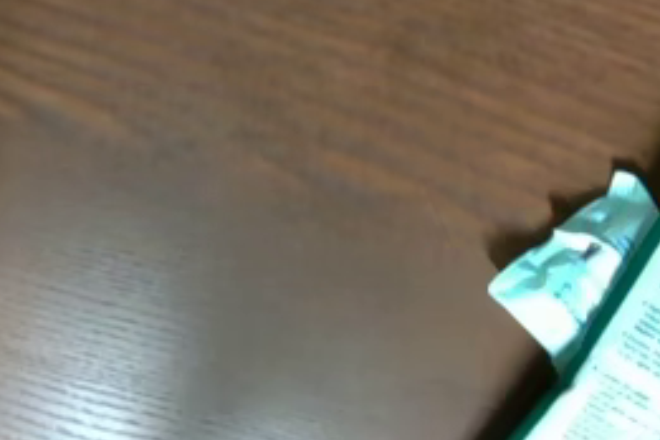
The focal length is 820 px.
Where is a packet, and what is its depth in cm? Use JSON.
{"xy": [552, 284], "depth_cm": 36.0}
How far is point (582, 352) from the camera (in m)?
0.349
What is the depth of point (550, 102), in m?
0.371
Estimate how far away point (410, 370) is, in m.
0.389
